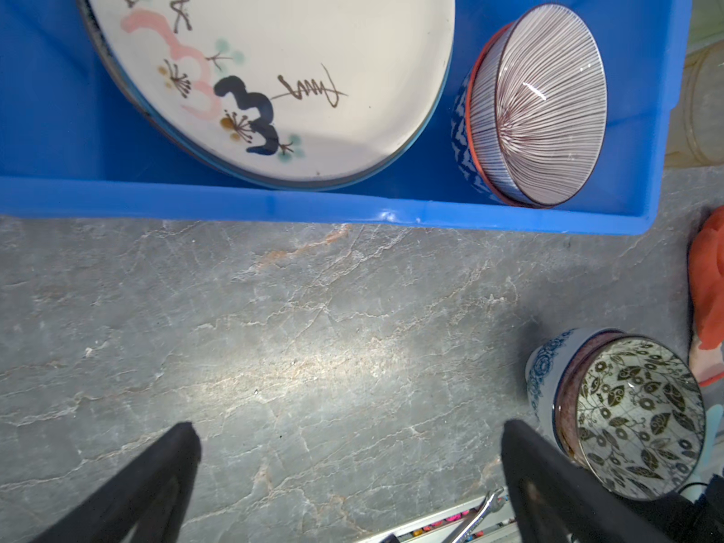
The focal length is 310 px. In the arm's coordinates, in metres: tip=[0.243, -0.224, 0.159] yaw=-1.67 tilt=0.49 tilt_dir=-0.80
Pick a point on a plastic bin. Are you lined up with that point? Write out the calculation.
Plastic bin: at (279, 207)
Going straight down, the gripper lands at: (275, 319)
Offset right in the picture ≈ -0.010 m
Offset up in the picture ≈ 0.070 m
Picture right, in the arm's axes = (cos(yaw), sin(yaw)) = (cos(-1.67), sin(-1.67)) = (-0.099, -0.995)
Picture up, in the arm's axes = (-sin(yaw), cos(yaw)) = (0.995, -0.099)
Move = offset right · picture right + offset up · picture up = -0.010 · (-0.099, -0.995) + 0.070 · (0.995, -0.099) = (0.071, 0.003) m
Goal = tip + move = (0.243, -0.224) + (0.071, 0.003) = (0.314, -0.221) m
Length of the move = √(0.071² + 0.003²) = 0.071 m
Lined up (within 0.02 m)? 0.071 ≥ 0.02, so no
